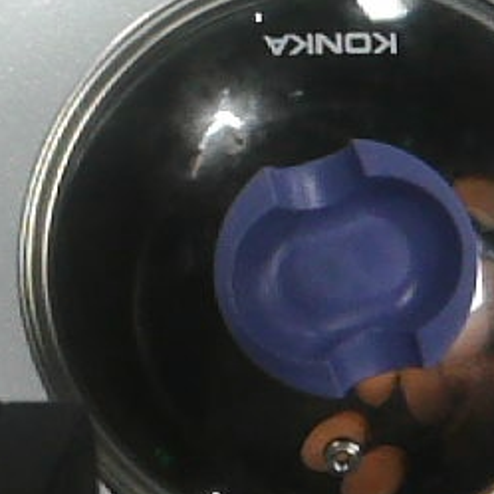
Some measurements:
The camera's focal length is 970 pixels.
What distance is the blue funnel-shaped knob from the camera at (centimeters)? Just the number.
23.2
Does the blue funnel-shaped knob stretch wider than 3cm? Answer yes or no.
yes
